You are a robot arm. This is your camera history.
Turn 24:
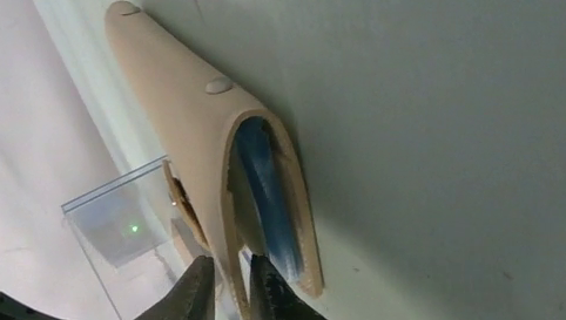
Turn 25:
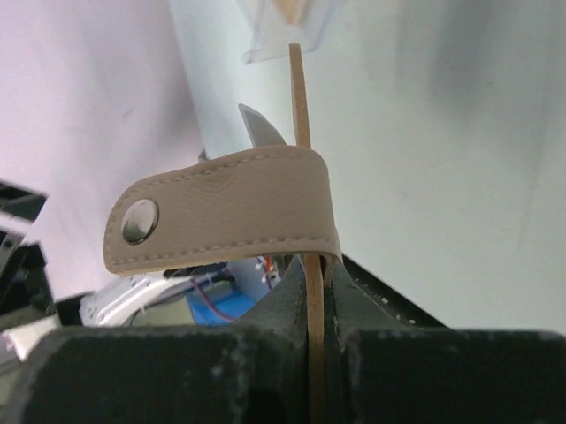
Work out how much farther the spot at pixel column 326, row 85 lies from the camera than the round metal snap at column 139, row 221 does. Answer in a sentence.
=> Seen from the camera, the spot at pixel column 326, row 85 lies further off than the round metal snap at column 139, row 221 by about 0.229 m.
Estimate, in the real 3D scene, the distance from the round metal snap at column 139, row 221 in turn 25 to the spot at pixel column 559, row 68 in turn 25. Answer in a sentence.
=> Between the round metal snap at column 139, row 221 in turn 25 and the spot at pixel column 559, row 68 in turn 25, the distance is 0.183 m.
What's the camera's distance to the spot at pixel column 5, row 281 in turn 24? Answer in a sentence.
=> The camera sees the spot at pixel column 5, row 281 in turn 24 at a depth of 0.807 m.
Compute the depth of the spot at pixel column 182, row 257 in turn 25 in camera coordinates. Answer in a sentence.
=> From the lens, the spot at pixel column 182, row 257 in turn 25 is about 0.099 m away.
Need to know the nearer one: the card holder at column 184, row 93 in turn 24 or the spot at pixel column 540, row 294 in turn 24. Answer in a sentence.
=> For the card holder at column 184, row 93 in turn 24 versus the spot at pixel column 540, row 294 in turn 24, closer to the camera is the spot at pixel column 540, row 294 in turn 24.
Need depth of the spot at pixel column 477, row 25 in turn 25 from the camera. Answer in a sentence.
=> The camera depth at the spot at pixel column 477, row 25 in turn 25 is 0.188 m.
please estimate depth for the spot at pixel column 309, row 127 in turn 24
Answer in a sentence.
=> The spot at pixel column 309, row 127 in turn 24 appears at a camera distance of 0.112 m.
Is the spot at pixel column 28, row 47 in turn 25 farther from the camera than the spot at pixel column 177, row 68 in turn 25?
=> No
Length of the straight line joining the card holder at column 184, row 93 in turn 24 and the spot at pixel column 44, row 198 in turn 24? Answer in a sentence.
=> Measured point to point, the card holder at column 184, row 93 in turn 24 and the spot at pixel column 44, row 198 in turn 24 are 0.755 m apart.
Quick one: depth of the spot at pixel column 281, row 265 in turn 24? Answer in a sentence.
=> From the lens, the spot at pixel column 281, row 265 in turn 24 is about 0.143 m away.
